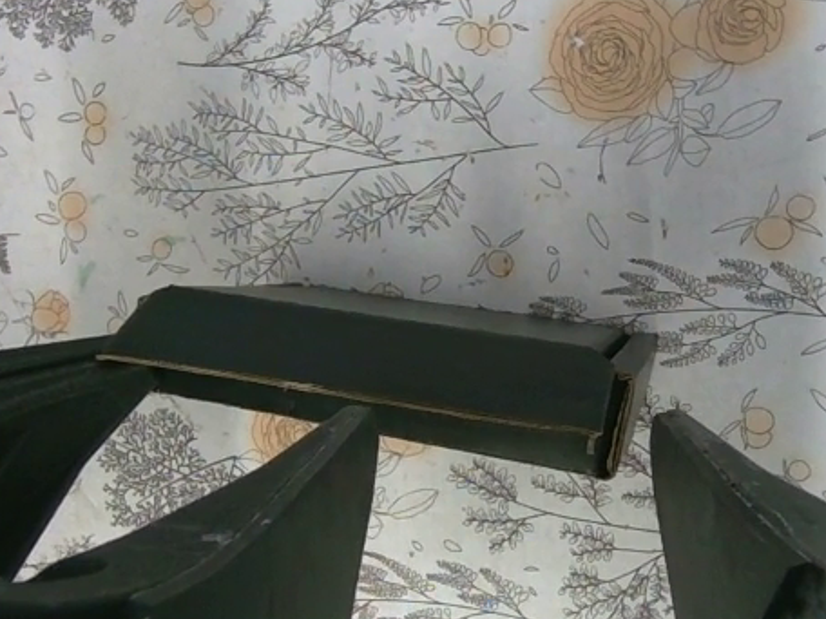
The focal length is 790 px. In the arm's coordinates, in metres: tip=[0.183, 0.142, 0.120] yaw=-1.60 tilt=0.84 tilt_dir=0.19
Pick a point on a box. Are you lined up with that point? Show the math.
Box: at (506, 386)
Where the gripper would land, going straight down: (539, 409)
Gap right in the image ≈ -0.008 m
Gap up in the image ≈ 0.005 m
Image right, in the arm's axes = (cos(yaw), sin(yaw)) = (cos(-1.60), sin(-1.60)) = (-0.029, -1.000)
Image up, in the arm's axes = (-sin(yaw), cos(yaw)) = (1.000, -0.029)
Move = gap right × image right + gap up × image up = -0.008 × (-0.029, -1.000) + 0.005 × (1.000, -0.029) = (0.005, 0.008) m
Target = tip + move = (0.183, 0.142) + (0.005, 0.008) = (0.188, 0.150) m
Distance to move = √(0.005² + 0.008²) = 0.009 m
Lined up (within 0.02 m)? 0.009 < 0.02, so yes
